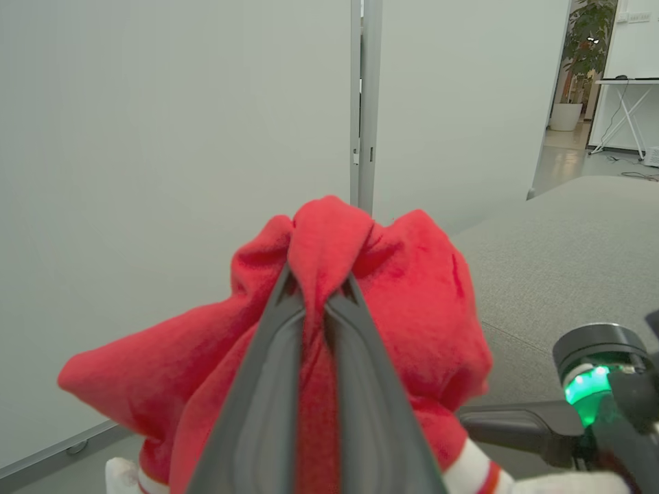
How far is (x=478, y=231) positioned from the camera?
692mm

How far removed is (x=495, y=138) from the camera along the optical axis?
112.9 centimetres

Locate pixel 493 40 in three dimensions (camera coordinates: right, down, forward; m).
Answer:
(0.468, -0.589, 0.950)

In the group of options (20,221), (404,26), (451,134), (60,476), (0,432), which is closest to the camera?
(20,221)

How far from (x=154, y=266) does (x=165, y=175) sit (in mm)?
157

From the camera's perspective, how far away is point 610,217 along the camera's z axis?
704 millimetres

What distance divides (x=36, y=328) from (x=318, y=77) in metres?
0.64

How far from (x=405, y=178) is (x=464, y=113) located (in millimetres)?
281

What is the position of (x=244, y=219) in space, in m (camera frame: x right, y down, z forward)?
(-0.162, -0.054, 0.638)

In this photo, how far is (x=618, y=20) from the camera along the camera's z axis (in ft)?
10.11

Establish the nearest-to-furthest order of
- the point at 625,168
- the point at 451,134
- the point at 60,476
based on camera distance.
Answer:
the point at 60,476, the point at 451,134, the point at 625,168

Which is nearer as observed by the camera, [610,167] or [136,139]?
[136,139]

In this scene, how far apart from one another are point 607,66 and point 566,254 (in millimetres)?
3985

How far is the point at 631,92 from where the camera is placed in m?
3.16

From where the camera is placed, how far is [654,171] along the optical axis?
283.6 cm

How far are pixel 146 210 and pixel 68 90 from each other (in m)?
0.19

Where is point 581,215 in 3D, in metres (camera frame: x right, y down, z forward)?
(0.525, -0.065, 0.716)

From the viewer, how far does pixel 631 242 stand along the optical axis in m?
0.59

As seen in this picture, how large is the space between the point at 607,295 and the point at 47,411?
86.1cm

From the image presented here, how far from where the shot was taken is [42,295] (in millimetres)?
458

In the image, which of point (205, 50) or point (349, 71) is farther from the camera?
point (349, 71)

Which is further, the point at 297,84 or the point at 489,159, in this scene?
the point at 489,159

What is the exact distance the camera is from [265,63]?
56.3 cm
